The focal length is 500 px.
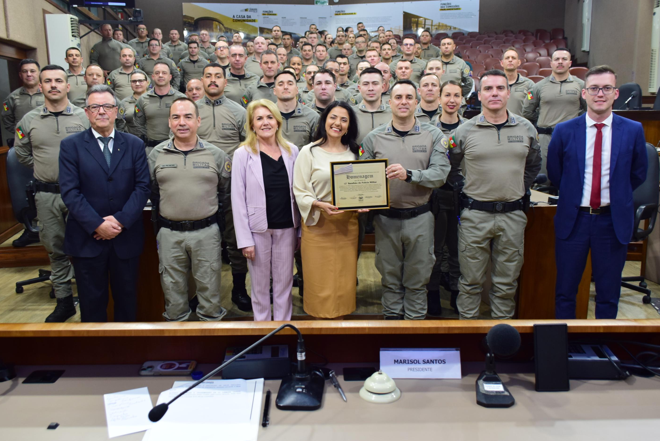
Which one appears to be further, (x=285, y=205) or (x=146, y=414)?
(x=285, y=205)

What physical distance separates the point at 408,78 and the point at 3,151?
13.4 ft

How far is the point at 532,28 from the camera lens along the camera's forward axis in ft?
42.8

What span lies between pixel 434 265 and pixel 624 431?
7.08 ft

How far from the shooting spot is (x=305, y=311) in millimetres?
2801

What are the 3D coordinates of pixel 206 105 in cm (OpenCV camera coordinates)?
(-90, -85, 367)

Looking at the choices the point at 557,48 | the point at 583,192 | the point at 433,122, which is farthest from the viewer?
the point at 557,48

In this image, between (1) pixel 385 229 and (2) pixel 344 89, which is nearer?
(1) pixel 385 229

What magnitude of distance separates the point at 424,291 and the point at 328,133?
1.07 m

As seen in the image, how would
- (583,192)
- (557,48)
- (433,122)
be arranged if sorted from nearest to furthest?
(583,192) → (433,122) → (557,48)

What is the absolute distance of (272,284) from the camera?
3291mm

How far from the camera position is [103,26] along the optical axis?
8381 millimetres

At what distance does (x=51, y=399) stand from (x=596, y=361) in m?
1.46

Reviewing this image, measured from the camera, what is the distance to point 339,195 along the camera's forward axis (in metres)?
2.50

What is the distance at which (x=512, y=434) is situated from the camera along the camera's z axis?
1.15m

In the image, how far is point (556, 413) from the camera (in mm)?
1229

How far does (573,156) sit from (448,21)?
1127 cm

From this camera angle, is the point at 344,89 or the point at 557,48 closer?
the point at 344,89

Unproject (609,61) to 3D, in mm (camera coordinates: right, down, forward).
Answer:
(5584, -3172, 10037)

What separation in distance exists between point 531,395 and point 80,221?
7.10 feet

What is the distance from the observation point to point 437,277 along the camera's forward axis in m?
3.35

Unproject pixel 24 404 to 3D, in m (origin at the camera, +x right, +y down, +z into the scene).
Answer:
(-0.78, 0.47, 1.29)

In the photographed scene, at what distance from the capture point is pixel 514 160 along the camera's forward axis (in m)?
2.70
